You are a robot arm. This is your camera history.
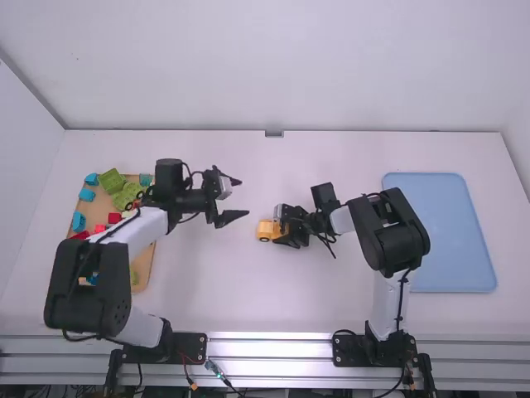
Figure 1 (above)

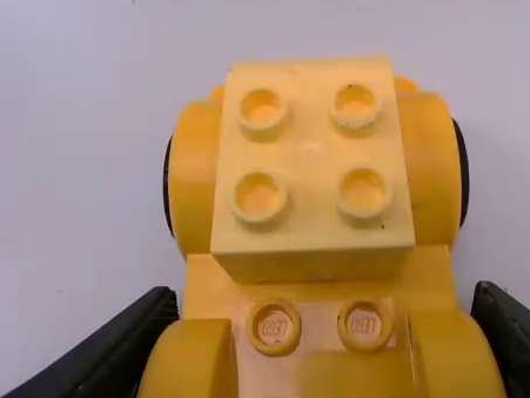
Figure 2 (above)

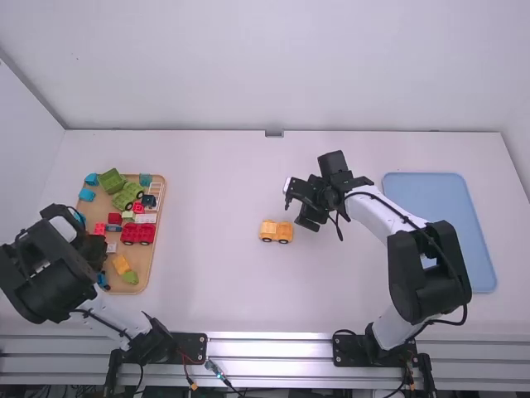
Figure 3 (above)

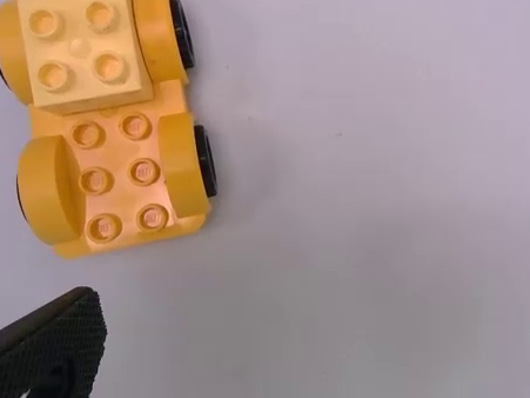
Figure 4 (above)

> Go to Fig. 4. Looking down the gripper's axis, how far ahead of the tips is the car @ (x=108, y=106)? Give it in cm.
About 7 centimetres.
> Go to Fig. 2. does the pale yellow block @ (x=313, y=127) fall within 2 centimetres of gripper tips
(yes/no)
No.
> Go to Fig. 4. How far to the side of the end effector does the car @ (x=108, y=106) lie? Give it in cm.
Left 7 centimetres.
